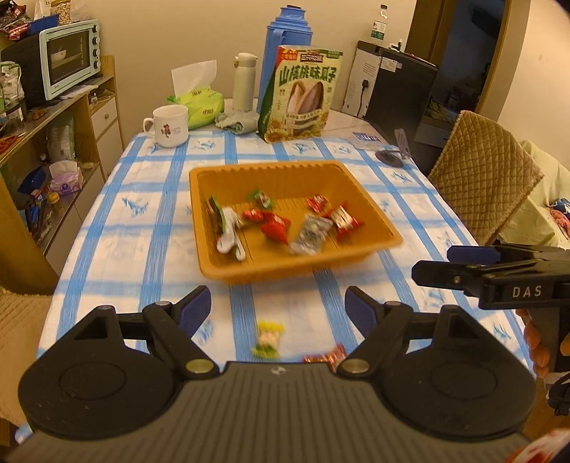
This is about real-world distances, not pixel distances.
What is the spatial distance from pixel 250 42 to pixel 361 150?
32.51 inches

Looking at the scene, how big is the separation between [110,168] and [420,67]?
1.57 m

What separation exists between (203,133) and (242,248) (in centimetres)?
41.5

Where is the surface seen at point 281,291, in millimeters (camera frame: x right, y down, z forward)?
(5, 86, 341)

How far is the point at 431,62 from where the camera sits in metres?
2.03

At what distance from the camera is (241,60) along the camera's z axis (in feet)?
2.23

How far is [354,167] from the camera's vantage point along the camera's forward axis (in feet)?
2.02

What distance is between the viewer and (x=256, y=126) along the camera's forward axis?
66.1 centimetres

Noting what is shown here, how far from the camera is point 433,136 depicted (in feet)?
9.61

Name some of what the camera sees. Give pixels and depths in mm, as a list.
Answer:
- blue-checked tablecloth (106,249): 341 mm

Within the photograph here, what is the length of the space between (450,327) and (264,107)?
24.01 inches

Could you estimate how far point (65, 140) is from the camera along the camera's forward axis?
843 millimetres

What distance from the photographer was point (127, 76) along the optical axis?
3.435 feet

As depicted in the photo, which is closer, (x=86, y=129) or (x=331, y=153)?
(x=331, y=153)

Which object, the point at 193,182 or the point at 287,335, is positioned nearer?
the point at 287,335

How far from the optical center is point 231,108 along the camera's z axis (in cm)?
78.9

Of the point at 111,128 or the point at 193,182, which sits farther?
the point at 111,128

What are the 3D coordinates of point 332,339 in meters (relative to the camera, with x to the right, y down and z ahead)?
(0.066, 0.139, 0.298)
